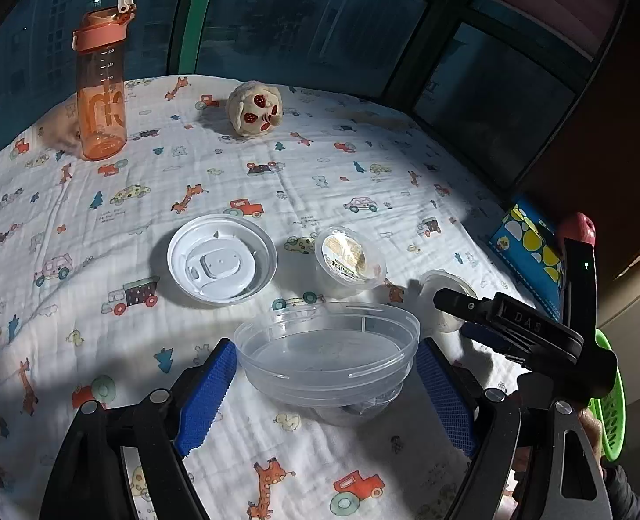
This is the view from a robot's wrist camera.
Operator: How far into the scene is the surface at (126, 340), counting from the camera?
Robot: Estimated at 0.161m.
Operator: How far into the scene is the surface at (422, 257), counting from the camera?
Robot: Estimated at 0.322m.
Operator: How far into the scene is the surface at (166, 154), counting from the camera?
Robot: Estimated at 0.301m.
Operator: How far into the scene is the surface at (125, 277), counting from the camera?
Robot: Estimated at 0.190m.
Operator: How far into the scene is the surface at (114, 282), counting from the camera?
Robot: Estimated at 0.184m.
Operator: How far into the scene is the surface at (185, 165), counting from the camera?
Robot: Estimated at 0.297m.
